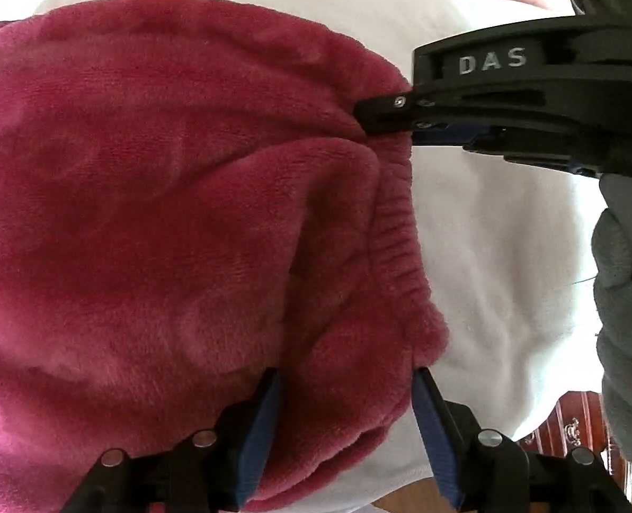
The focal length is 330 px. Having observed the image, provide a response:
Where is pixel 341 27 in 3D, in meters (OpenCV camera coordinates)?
(0.019, -0.231, 0.274)

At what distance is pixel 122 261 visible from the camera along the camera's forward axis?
0.364ft

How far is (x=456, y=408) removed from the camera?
0.305 ft

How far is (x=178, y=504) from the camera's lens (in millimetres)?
54

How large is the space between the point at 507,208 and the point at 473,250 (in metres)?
0.076

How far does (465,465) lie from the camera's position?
69 mm

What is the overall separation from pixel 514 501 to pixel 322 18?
0.370m

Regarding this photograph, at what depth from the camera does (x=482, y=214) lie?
0.875 ft

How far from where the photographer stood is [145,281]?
112mm

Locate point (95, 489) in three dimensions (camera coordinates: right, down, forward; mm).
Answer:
(-60, 57, 55)

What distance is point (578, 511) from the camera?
0.130 feet

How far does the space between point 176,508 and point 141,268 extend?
0.085m

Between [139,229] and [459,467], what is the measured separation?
5.27 inches

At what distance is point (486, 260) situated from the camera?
258mm
